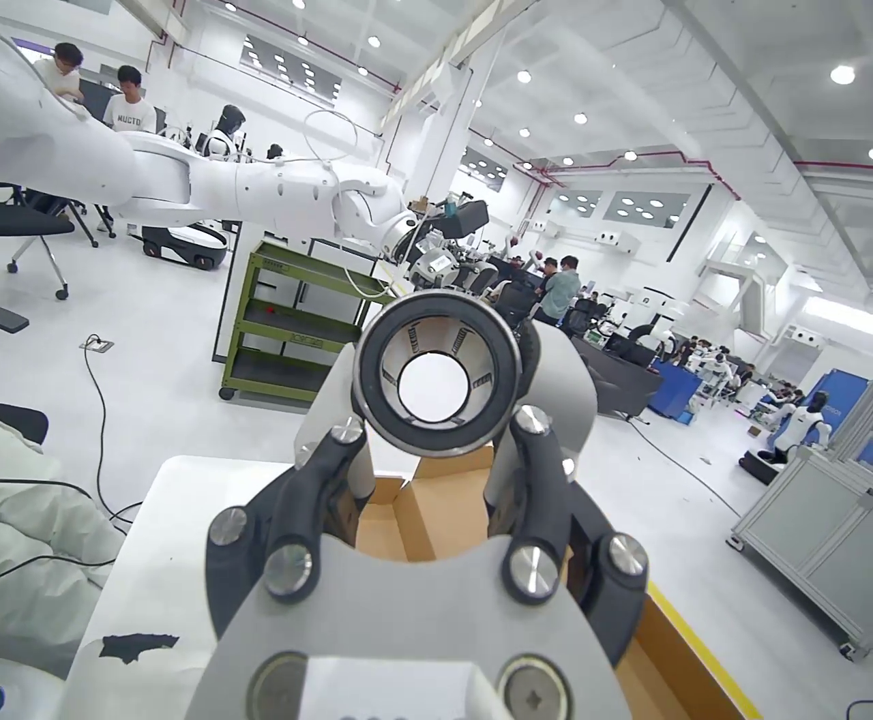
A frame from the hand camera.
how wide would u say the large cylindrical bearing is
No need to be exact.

Approximately 5 cm.

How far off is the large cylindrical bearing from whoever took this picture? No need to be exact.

Approximately 10 cm.

